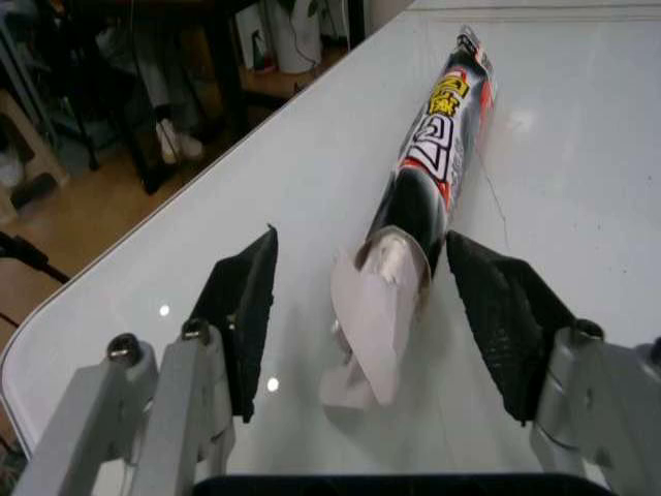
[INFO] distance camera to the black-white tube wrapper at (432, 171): 12.7 cm.
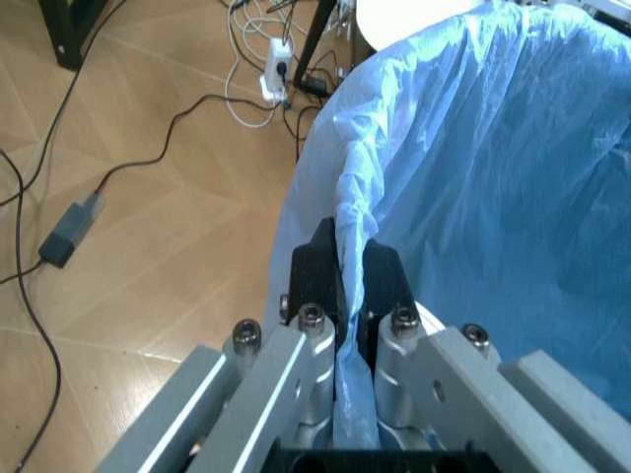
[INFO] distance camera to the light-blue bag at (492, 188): 18.7 cm.
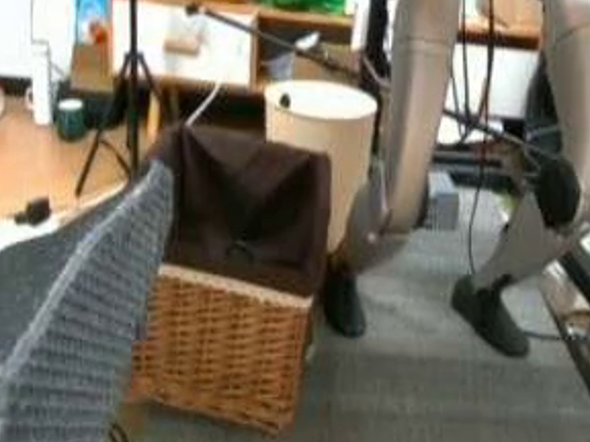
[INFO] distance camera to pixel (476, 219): 172.2 cm.
